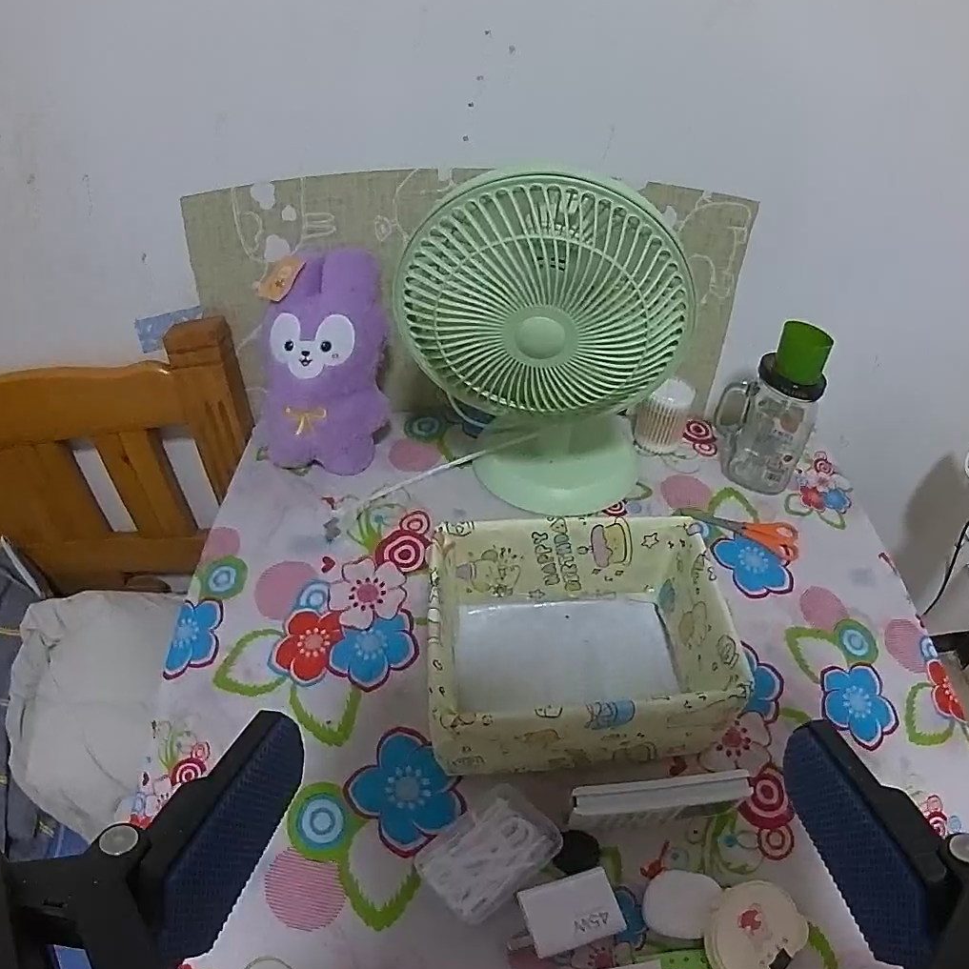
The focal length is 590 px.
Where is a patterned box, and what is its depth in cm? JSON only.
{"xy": [582, 722], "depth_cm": 32.3}
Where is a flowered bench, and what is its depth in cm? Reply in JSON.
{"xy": [268, 894], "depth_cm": 31.1}
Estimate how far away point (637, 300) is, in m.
0.36
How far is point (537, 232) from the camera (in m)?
0.33
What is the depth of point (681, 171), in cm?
48.0
